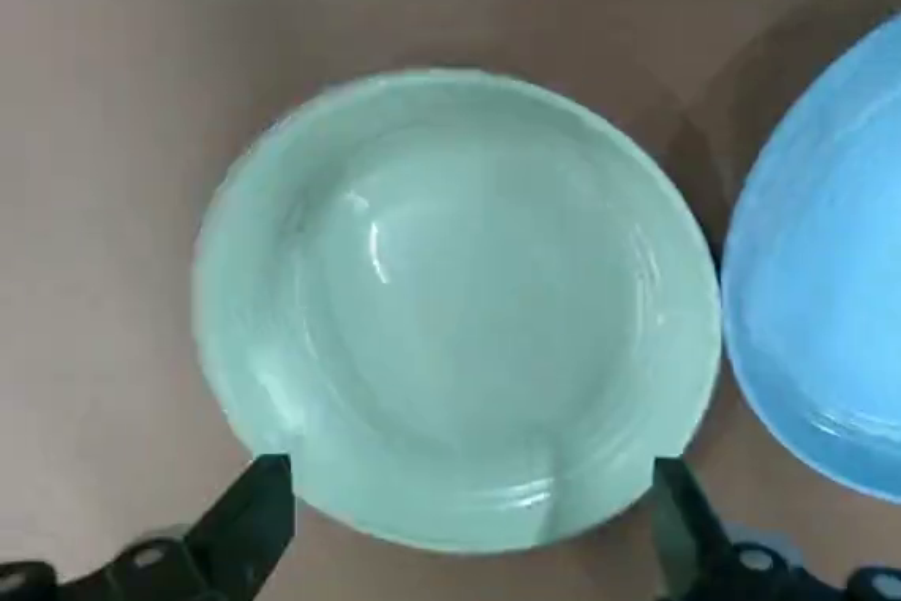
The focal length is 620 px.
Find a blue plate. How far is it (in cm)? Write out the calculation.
Position in the image: (885, 274)
Edges: (867, 35), (867, 494)
Apparent span = 494 - 35 = 459 px
True span ~ 17.8 cm
Depth = focal length * true span / apparent span = 620 * 17.8 / 459 = 24.0 cm
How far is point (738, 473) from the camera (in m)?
0.28
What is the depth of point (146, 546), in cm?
9.8
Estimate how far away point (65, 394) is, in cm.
29.5
